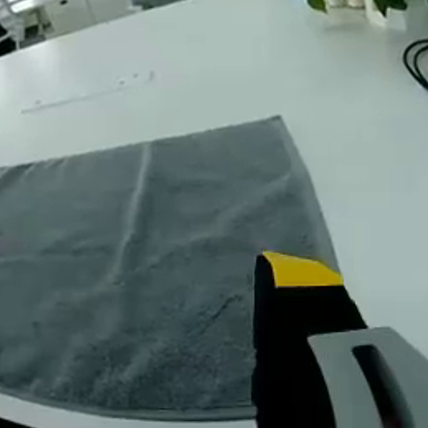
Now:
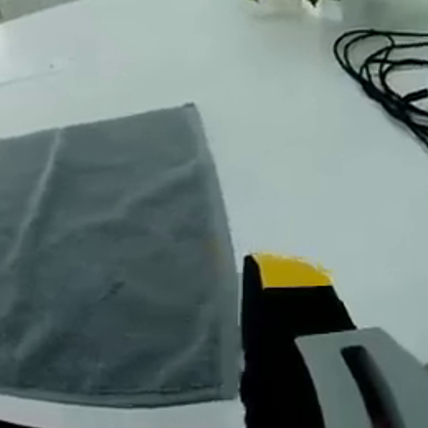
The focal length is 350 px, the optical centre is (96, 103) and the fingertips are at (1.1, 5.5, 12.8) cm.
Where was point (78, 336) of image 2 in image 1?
[186, 355]
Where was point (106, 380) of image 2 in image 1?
[221, 396]
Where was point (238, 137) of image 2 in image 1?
[327, 151]
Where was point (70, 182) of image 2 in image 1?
[164, 199]
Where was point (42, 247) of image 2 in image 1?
[141, 266]
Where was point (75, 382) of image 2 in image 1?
[190, 400]
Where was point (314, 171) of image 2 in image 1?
[400, 181]
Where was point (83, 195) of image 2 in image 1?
[179, 213]
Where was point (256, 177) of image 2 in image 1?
[349, 190]
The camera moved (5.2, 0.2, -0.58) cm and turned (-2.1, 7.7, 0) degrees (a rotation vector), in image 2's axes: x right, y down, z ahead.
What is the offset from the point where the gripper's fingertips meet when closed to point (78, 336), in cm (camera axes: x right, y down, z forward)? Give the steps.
Same point in image 1: (186, 355)
Lens distortion: too large to triangulate
Depth by eye ≈ 21.7 cm
Right of the camera ≈ -1.4 cm
Down from the camera ≈ 17.2 cm
Offset = (right, down, depth) − fingertips = (-1.4, 17.2, 21.7) − (1.1, 5.5, 12.8) = (-2.5, 11.7, 8.9) cm
Between the fingers? no
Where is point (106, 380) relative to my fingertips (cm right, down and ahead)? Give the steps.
Same point in image 1: (221, 396)
Lens distortion: too large to triangulate
Depth by eye ≈ 18.1 cm
Right of the camera ≈ 0.7 cm
Down from the camera ≈ 18.7 cm
Offset = (right, down, depth) − fingertips = (0.7, 18.7, 18.1) − (1.1, 5.5, 12.8) = (-0.4, 13.2, 5.3) cm
Between the fingers? no
